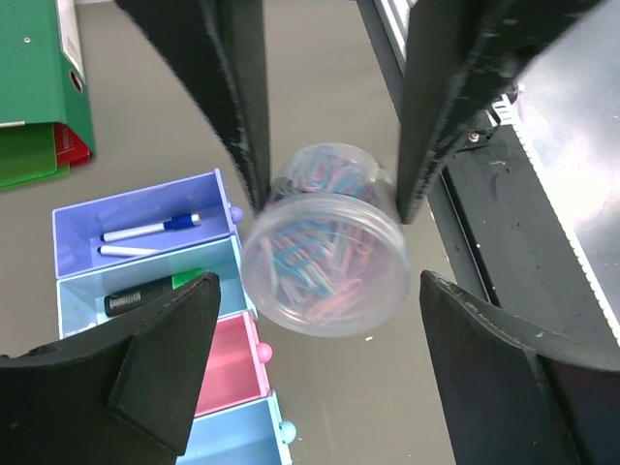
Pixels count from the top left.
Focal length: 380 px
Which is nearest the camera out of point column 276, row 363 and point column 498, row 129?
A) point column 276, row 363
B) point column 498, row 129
A)
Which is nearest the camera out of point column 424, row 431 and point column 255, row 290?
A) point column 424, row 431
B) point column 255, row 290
B)
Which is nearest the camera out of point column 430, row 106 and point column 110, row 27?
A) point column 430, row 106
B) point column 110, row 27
A)
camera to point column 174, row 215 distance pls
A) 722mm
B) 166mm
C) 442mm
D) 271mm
C)
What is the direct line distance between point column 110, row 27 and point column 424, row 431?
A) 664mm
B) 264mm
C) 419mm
A)
